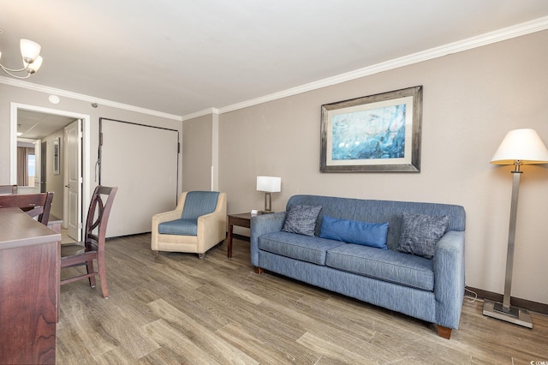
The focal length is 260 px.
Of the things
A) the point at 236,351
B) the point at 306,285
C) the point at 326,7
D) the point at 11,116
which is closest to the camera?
the point at 236,351

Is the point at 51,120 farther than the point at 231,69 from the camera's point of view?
Yes

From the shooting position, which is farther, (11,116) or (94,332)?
(11,116)

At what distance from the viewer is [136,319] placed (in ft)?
6.57

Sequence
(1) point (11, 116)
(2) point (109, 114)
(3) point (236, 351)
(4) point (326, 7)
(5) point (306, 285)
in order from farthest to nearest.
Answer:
(2) point (109, 114) → (1) point (11, 116) → (5) point (306, 285) → (4) point (326, 7) → (3) point (236, 351)

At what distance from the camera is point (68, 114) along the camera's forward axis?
13.2ft

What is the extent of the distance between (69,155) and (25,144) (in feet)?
18.8

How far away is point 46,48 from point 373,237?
3750 millimetres

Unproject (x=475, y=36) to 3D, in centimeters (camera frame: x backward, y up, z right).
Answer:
(-235, 132, 182)

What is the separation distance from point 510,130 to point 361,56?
1.51 metres

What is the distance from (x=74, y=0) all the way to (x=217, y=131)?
118 inches

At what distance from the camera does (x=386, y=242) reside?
2582mm

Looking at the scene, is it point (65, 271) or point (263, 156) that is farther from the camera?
point (263, 156)

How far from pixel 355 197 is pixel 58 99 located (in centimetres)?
452

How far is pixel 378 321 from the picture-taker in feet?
6.64

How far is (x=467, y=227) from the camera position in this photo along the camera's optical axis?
8.03ft

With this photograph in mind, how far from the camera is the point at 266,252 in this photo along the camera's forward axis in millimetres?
2854

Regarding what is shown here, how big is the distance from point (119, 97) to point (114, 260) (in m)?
2.53

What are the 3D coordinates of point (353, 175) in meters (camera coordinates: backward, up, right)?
(-3.18, 0.09, 0.97)

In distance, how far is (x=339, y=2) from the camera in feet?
6.33

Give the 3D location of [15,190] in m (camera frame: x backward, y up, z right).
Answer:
(-2.47, -0.08, -2.46)

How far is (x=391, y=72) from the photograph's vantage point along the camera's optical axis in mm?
2879

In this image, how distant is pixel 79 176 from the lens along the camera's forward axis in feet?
13.9
